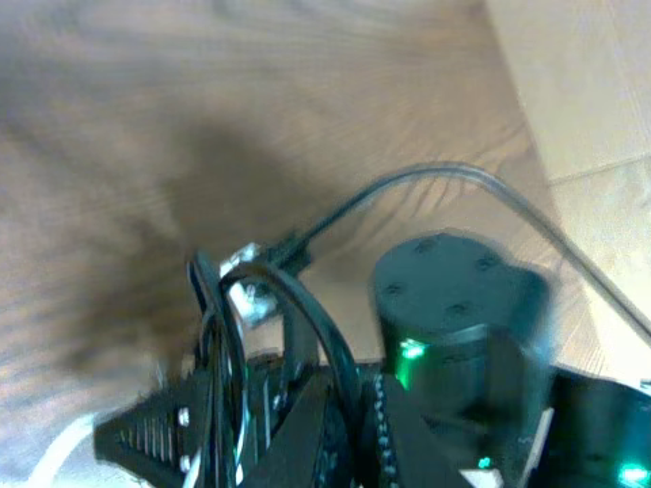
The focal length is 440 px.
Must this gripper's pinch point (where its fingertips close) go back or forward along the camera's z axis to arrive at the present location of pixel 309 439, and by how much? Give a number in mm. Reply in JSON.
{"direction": "back", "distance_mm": 28}

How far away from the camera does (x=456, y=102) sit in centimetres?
63.3

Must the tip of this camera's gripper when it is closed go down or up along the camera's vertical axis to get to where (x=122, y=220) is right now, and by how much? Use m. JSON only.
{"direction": "up", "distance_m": 0.051}

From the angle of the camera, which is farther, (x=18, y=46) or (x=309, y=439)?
(x=18, y=46)

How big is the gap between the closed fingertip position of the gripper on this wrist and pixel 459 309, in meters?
0.079

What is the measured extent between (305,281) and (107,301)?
164 mm

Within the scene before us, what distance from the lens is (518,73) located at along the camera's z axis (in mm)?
752

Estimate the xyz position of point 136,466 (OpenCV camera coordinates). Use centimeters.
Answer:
(-9.2, 10.9, 22.1)

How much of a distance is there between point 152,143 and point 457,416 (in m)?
0.291

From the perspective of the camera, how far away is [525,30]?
72.0 centimetres

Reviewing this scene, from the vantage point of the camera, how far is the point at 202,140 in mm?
370

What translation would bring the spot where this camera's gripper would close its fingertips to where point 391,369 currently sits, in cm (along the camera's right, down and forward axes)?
(1.9, 1.4, 7.2)

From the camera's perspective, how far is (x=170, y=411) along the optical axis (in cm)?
21.8

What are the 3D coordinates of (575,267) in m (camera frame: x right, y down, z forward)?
(0.474, 0.045, 0.799)

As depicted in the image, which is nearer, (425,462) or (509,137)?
(425,462)

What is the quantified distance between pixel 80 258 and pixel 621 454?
32.1 cm

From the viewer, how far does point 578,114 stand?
27.94 inches

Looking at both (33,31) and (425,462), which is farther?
(33,31)

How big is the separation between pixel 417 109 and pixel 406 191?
0.408ft

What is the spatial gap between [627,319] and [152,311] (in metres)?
0.826

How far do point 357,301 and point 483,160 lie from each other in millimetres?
346

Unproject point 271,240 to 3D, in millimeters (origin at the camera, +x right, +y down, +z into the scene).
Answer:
(-46, -3, 394)

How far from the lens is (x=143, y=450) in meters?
0.222

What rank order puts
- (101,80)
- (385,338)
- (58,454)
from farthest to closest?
(101,80) > (58,454) > (385,338)

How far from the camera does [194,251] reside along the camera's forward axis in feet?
1.144

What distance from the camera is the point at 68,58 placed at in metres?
0.317

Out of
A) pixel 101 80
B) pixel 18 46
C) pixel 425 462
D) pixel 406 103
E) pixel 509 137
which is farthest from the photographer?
pixel 509 137
